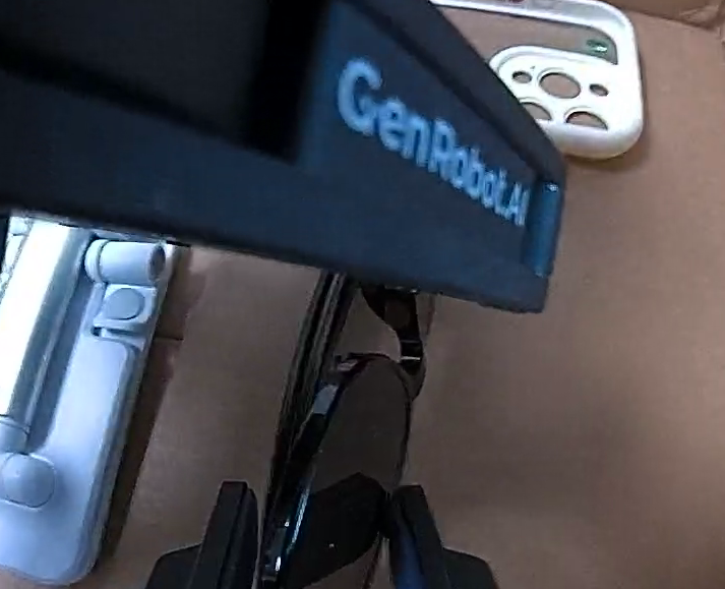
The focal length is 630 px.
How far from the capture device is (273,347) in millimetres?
180

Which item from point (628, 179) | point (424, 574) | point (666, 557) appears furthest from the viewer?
point (628, 179)

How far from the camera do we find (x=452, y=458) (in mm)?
162

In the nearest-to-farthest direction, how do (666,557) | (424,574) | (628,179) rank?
(424,574), (666,557), (628,179)

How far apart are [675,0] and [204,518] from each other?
0.920 ft

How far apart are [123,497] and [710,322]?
0.18m

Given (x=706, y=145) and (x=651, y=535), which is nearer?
(x=651, y=535)

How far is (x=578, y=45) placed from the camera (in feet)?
0.71

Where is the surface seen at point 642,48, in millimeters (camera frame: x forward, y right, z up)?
(228, 117, 103)

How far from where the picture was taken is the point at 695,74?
0.22 metres

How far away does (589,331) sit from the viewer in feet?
0.57

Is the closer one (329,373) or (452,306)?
(329,373)

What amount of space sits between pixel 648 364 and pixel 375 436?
99 mm

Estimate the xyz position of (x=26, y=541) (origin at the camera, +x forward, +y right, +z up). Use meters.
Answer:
(0.146, -0.093, -0.068)

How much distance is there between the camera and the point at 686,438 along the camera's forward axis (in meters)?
0.16

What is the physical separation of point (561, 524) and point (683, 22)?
225 millimetres

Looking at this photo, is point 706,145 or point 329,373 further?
point 706,145

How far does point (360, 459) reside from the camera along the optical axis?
0.355ft

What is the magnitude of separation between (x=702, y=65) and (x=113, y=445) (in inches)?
10.30

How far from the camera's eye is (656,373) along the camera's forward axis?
0.550ft

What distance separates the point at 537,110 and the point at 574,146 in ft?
0.06

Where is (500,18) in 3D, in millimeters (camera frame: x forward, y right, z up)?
(227, 56, 110)

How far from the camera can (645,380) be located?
16.7 cm
